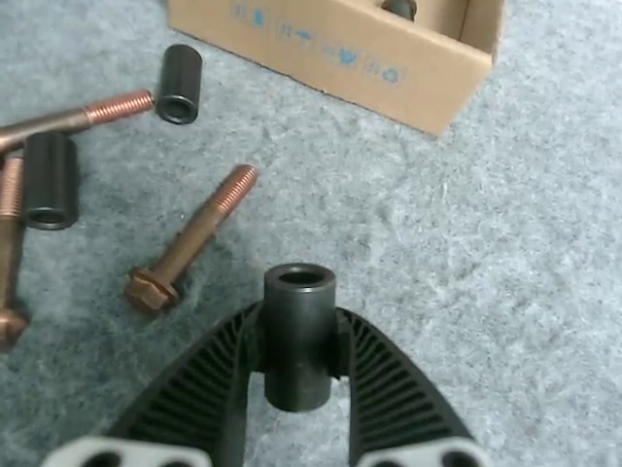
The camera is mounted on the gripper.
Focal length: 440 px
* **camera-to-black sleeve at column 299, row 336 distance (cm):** 11.4
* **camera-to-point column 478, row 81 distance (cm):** 19.4
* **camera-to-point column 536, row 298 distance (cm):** 19.9
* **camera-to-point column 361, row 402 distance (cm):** 9.1
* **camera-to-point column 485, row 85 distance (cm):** 25.8
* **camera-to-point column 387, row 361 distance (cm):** 10.3
